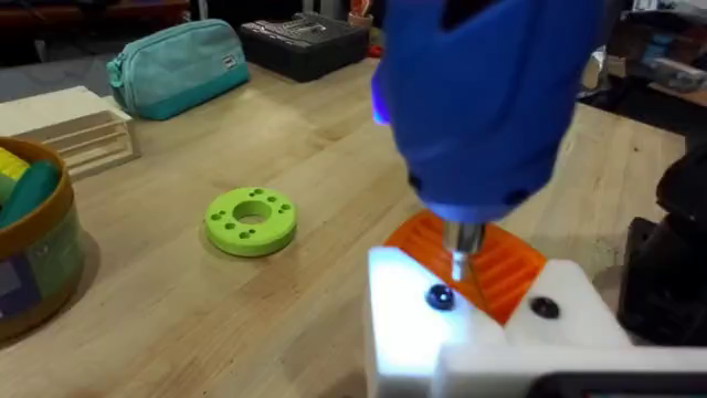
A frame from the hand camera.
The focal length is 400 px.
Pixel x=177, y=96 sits 22.3 in from the camera.
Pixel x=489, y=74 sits 2.8 in from the camera.
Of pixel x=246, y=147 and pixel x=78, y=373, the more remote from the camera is pixel x=246, y=147.
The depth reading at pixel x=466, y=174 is 3.3 in.
